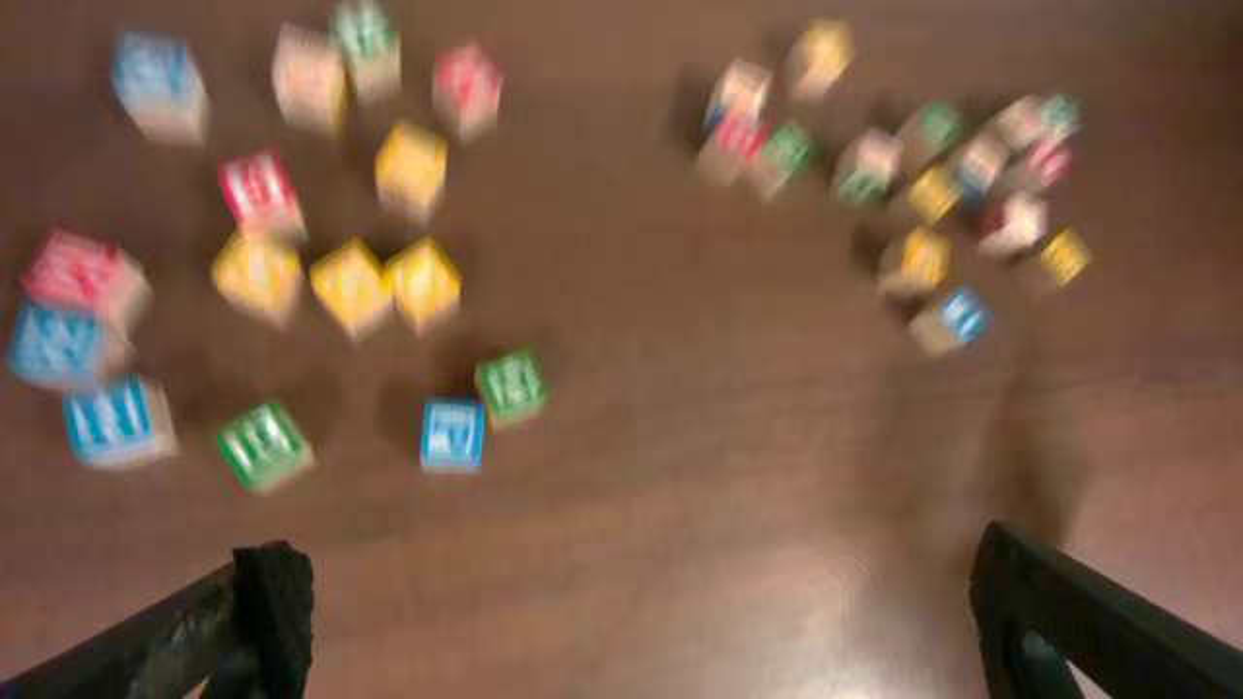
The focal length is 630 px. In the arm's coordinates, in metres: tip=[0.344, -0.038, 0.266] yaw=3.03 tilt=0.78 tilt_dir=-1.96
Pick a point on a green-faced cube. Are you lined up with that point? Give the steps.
Green-faced cube: at (507, 377)
Spot straight below the gripper: (488, 544)
Error right in the image ≈ 0.002 m
Error up in the image ≈ 0.089 m
Image right, in the arm's axes = (cos(yaw), sin(yaw)) = (cos(3.03), sin(3.03)) = (-0.994, 0.111)
Image up, in the arm's axes = (-sin(yaw), cos(yaw)) = (-0.111, -0.994)
Move = error right · image right + error up · image up = 0.002 · (-0.994, 0.111) + 0.089 · (-0.111, -0.994) = (-0.012, -0.088) m
Target = tip + move = (0.344, -0.038) + (-0.012, -0.088) = (0.332, -0.126) m
Distance to move = √((-0.012)² + (-0.088)²) = 0.089 m
Lined up (within 0.02 m)? 0.089 ≥ 0.02, so no
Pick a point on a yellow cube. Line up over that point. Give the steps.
Yellow cube: at (420, 272)
Spot straight below the gripper: (488, 544)
Error right in the image ≈ -0.048 m
Error up in the image ≈ 0.144 m
Image right, in the arm's axes = (cos(yaw), sin(yaw)) = (cos(3.03), sin(3.03)) = (-0.994, 0.111)
Image up, in the arm's axes = (-sin(yaw), cos(yaw)) = (-0.111, -0.994)
Move = error right · image right + error up · image up = -0.048 · (-0.994, 0.111) + 0.144 · (-0.111, -0.994) = (0.032, -0.148) m
Target = tip + move = (0.344, -0.038) + (0.032, -0.148) = (0.376, -0.186) m
Distance to move = √(0.032² + (-0.148)²) = 0.151 m
Lined up before moving (within 0.02 m)? 0.151 ≥ 0.02, so no
